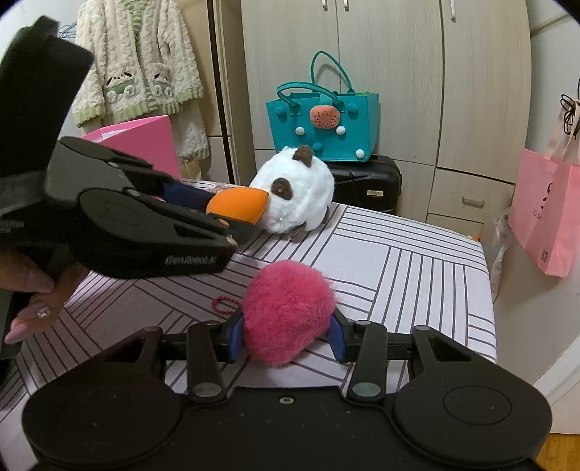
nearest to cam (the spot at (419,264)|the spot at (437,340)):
spot at (437,340)
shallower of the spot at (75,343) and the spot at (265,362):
spot at (265,362)
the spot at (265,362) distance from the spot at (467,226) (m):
1.07
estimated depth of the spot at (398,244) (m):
0.23
